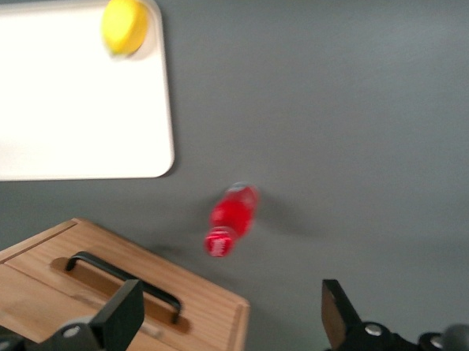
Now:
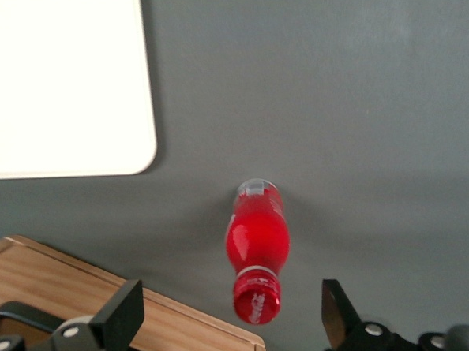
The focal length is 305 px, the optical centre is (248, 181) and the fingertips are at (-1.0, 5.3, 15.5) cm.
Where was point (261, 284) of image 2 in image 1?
[221, 234]
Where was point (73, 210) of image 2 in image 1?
[116, 201]
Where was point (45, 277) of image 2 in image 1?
[98, 244]
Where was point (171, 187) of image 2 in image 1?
[182, 186]
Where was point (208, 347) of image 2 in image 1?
[204, 299]
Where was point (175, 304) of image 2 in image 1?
[183, 270]
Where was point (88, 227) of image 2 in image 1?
[125, 213]
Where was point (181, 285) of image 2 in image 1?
[188, 257]
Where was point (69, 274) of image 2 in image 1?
[113, 244]
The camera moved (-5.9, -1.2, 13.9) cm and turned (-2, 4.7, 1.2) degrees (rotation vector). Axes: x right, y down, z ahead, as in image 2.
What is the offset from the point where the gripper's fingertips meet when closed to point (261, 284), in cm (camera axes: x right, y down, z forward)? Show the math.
Same point in image 1: (221, 234)
Lens distortion: small
Without the rotation = (221, 234) rotated by (2, -4.7, -1.2) degrees = (197, 224)
Parallax in x = 197 - 261 = -64 px
Pixels from centre = 197 - 248 = -51 px
Depth = (focal length × move right - pixels from centre × move ahead) / parallax = (305 × (-5.9) - (-51) × 13.9) / (-64) = (-1799.5 - (-708.9)) / (-64) = -1090.6 / (-64) = 17.0 cm
Right of the camera = (x - centre x) × depth / focal length = (261 - 248) × 17.0 / 305 = 0.7 cm
Down from the camera = (y - centre y) × depth / focal length = (284 - 181) × 17.0 / 305 = 5.7 cm
Offset = (right, down, depth) - fingertips = (0.7, 5.7, 17.0) - (-1.0, 5.3, 15.5) = (1.7, 0.4, 1.5) cm
Is that point where the fingertips would close? maybe
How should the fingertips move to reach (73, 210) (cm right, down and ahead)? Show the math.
Same point in image 1: (116, 201)
Lens distortion: small
Without the rotation = (116, 201) rotated by (2, -4.7, -1.2) degrees = (86, 194)
Parallax in y = 194 - 210 = -16 px
Pixels from centre = 194 - 181 = 13 px
Depth = (focal length × move down - pixels from centre × move ahead) / parallax = (305 × (-1.2) - 13 × 13.9) / (-16) = (-366 - 180.7) / (-16) = -546.7 / (-16) = 34.2 cm
Right of the camera ≈ -19.8 cm
Down from the camera ≈ 3.4 cm
Offset = (right, down, depth) - fingertips = (-19.8, 3.4, 34.2) - (-1.0, 5.3, 15.5) = (-18.8, -1.9, 18.7) cm
Is that point where the fingertips would close? no
